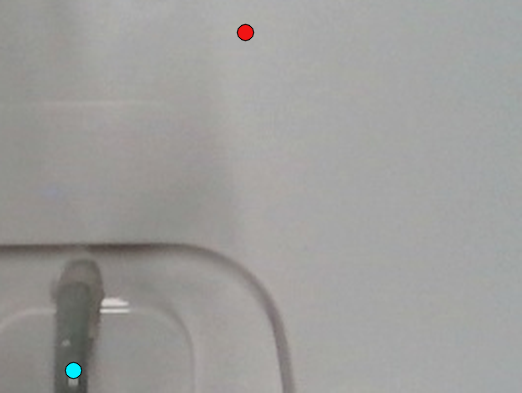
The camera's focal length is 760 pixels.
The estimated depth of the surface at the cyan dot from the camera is 14 centimetres.
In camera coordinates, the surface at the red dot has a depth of 16 centimetres.
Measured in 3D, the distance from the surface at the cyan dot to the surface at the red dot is 8 centimetres.
